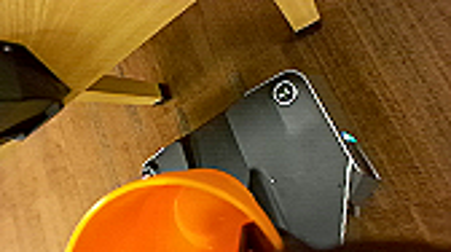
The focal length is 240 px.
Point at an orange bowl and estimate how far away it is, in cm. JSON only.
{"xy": [167, 218], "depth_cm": 16.2}
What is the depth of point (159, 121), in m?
1.17
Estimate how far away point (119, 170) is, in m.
1.36
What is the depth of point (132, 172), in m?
1.30
